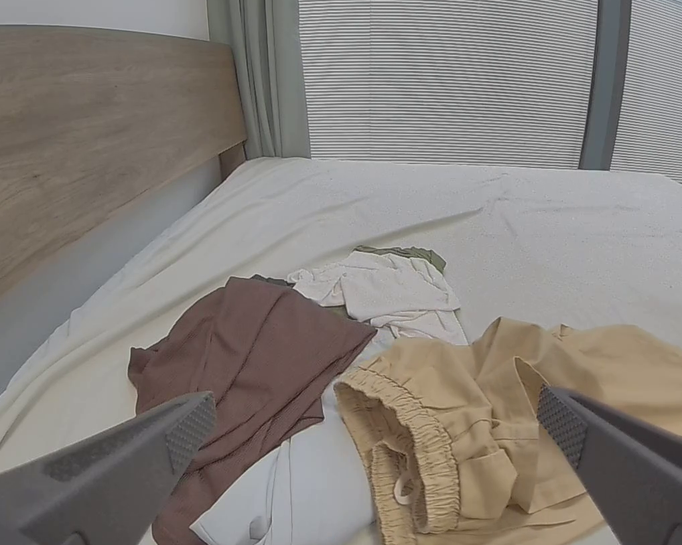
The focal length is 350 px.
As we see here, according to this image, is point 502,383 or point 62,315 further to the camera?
point 62,315

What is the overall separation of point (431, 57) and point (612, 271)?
1133 millimetres

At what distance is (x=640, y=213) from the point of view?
834 millimetres

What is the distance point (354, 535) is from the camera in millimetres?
278

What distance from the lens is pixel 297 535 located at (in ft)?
0.81

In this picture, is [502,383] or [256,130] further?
[256,130]

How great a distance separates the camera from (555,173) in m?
1.21

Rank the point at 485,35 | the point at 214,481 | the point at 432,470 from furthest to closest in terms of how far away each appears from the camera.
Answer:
the point at 485,35 > the point at 214,481 > the point at 432,470

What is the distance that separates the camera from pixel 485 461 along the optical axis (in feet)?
0.82

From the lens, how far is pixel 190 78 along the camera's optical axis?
0.90 meters

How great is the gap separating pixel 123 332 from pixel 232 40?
3.847ft

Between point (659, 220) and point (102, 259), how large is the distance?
4.795ft

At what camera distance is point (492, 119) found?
53.20 inches

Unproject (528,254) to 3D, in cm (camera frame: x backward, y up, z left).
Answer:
(-67.1, 3.0, -39.6)

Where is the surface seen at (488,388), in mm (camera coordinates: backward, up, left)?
(-315, -116, -141)

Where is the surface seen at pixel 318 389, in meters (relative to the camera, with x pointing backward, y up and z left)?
(-0.386, -0.131, 0.026)

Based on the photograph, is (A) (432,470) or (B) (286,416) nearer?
(A) (432,470)

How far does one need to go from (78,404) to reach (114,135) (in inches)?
21.59

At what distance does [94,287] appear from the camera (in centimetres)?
62.1

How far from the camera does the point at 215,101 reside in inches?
42.12

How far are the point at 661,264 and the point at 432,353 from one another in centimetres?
67.6

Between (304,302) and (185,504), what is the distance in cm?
30.0

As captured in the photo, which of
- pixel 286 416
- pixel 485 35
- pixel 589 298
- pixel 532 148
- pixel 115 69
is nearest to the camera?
pixel 286 416
